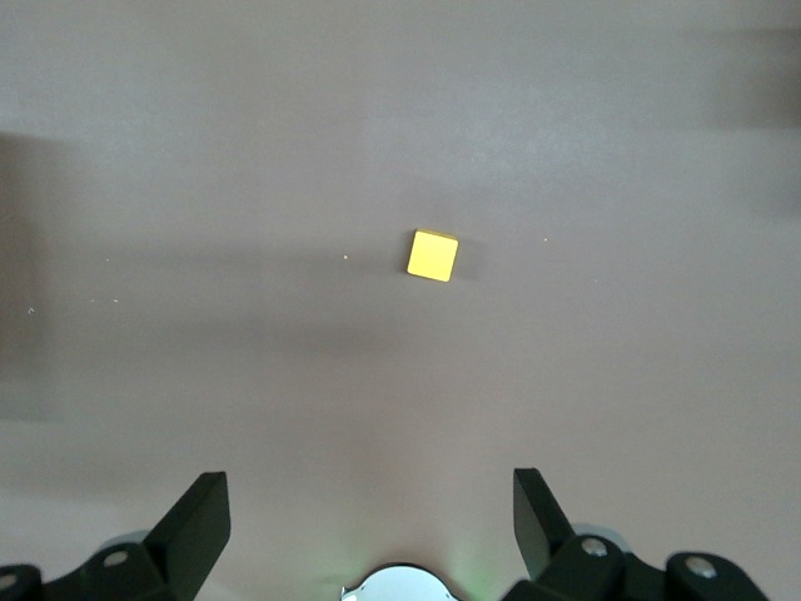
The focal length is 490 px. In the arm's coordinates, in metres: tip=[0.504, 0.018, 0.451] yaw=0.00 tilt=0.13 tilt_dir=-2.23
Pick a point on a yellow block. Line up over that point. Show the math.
Yellow block: pixel (432, 257)
Going straight down, the gripper lands at: (418, 277)
Offset right in the image: about 0.016 m
Offset up in the image: about 0.023 m
Image right, in the arm's axes = (cos(yaw), sin(yaw)) = (cos(0.00), sin(0.00)) = (1.000, 0.000)
Image up, in the arm's axes = (-sin(yaw), cos(yaw)) = (0.000, 1.000)
Move = offset right * image right + offset up * image up = 0.016 * (1.000, 0.000) + 0.023 * (0.000, 1.000) = (0.016, 0.023) m
Target = tip + move = (0.504, 0.018) + (0.016, 0.023) = (0.520, 0.041) m
Length of the move = sqrt(0.016^2 + 0.023^2) = 0.028 m
Lined up before moving (within 0.02 m)? 0.028 >= 0.02, so no
